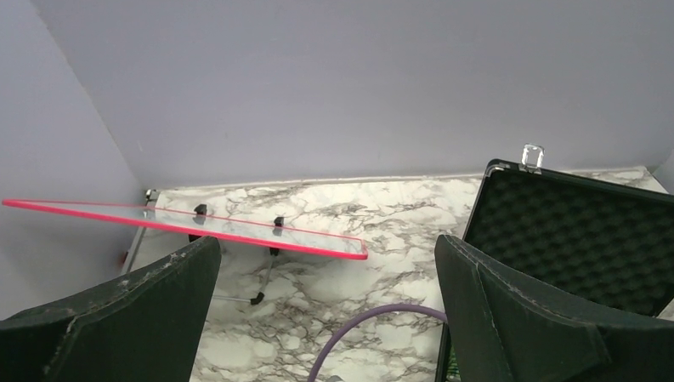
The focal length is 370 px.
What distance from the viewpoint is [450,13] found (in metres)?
0.573

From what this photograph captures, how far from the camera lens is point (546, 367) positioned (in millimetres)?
68

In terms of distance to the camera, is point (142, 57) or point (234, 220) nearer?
point (142, 57)

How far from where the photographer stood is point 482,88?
0.674 m

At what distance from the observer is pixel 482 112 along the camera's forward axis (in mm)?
714

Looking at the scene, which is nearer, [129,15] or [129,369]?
[129,369]

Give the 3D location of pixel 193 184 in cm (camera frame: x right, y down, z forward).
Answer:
(-31.2, -1.5, 80.8)

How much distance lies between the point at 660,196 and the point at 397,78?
0.418m

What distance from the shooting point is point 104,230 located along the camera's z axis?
26.03 inches

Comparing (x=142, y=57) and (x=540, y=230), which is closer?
(x=540, y=230)

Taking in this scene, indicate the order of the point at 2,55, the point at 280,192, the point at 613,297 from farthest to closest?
the point at 280,192, the point at 613,297, the point at 2,55

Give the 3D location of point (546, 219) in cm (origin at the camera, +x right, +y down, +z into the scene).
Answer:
(29.9, 4.1, 51.4)

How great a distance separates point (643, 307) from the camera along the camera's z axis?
1.750ft

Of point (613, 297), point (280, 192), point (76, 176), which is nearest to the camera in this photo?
point (613, 297)

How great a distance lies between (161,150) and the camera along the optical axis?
741mm

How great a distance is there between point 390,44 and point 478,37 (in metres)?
0.146

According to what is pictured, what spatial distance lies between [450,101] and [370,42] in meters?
0.195

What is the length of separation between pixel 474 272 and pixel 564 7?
0.652 metres

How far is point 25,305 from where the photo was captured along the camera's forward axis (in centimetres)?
48.4

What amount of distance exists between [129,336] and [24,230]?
545 mm

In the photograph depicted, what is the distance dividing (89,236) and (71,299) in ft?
2.098

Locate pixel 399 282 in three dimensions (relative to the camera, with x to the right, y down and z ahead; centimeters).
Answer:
(11.0, 16.0, 63.5)

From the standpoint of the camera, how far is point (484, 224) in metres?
0.550
